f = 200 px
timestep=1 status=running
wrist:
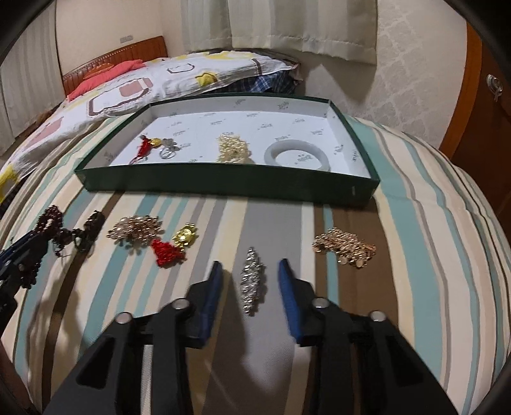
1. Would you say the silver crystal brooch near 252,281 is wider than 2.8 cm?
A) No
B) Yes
A)
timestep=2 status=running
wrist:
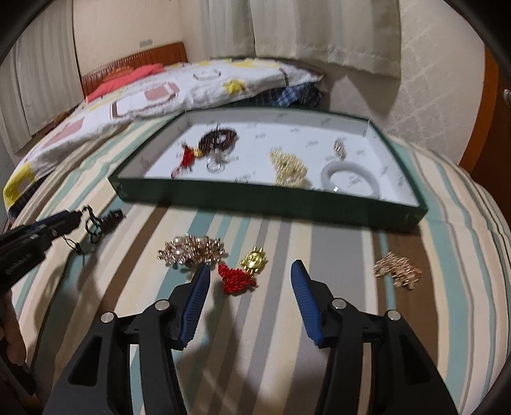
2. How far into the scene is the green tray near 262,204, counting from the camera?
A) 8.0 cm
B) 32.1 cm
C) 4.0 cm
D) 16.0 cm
D)
